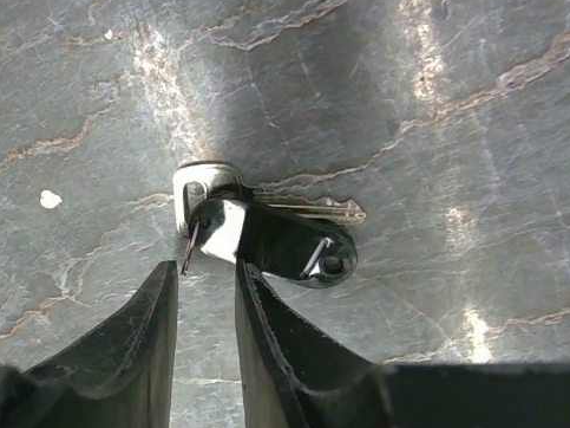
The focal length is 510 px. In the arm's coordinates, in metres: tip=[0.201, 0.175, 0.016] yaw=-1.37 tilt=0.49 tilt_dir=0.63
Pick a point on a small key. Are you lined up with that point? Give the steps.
Small key: at (202, 179)
Where the gripper would land: (211, 262)
Error right in the image ≈ -0.003 m
Error up in the image ≈ 0.027 m
Image right, in the arm's axes = (cos(yaw), sin(yaw)) = (cos(-1.37), sin(-1.37)) = (0.199, -0.980)
Image up, in the arm's axes = (-sin(yaw), cos(yaw)) = (0.980, 0.199)
Move = error right × image right + error up × image up = -0.003 × (0.199, -0.980) + 0.027 × (0.980, 0.199) = (0.026, 0.008) m
Target = tip + move = (0.201, 0.175) + (0.026, 0.008) = (0.227, 0.183) m
Distance to move = √(0.026² + 0.008²) = 0.027 m
Lined up (within 0.02 m)? 0.027 ≥ 0.02, so no
